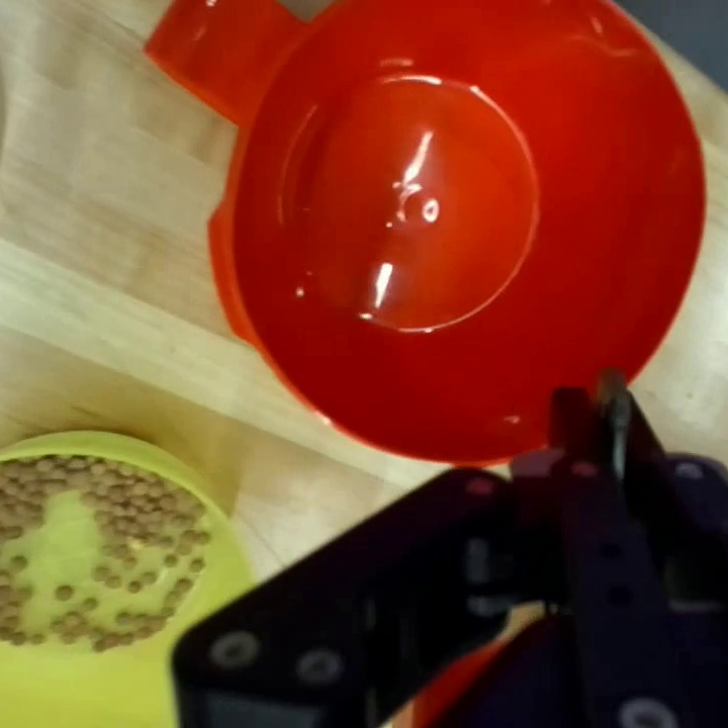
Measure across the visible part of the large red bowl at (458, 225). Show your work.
Physical span: about 14.1 cm
Edges: (210, 231), (701, 231)
Span in pixels = 701 - 210 = 491 px
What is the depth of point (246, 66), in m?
0.181
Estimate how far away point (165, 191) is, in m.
0.248
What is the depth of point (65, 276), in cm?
24.6
